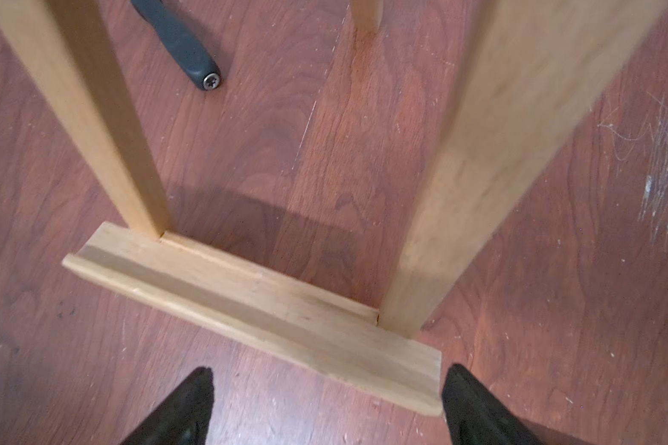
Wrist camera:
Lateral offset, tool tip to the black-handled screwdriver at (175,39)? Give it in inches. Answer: Left by 4 in
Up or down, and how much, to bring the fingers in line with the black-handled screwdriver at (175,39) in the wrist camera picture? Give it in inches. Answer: Up by 4 in
